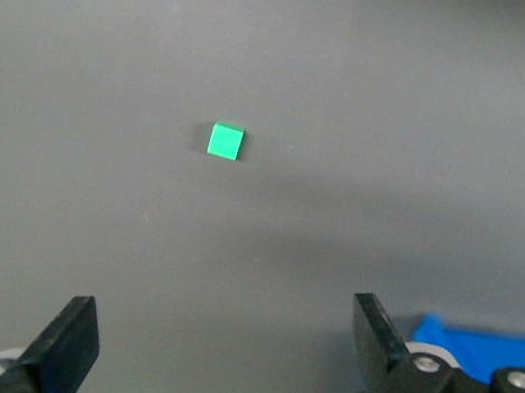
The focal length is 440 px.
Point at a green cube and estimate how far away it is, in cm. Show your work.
Location: (225, 142)
Opposite edges: (221, 157), (230, 125)
Apparent size = √((230 - 221)² + (157 - 125)²) = 33 px
Physical size ≈ 4.3 cm
Depth = focal length × physical size / apparent size = 440 × 4.3 / 33 = 57.3 cm
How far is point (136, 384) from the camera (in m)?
0.634
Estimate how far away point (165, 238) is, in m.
0.587
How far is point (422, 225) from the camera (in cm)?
58.0
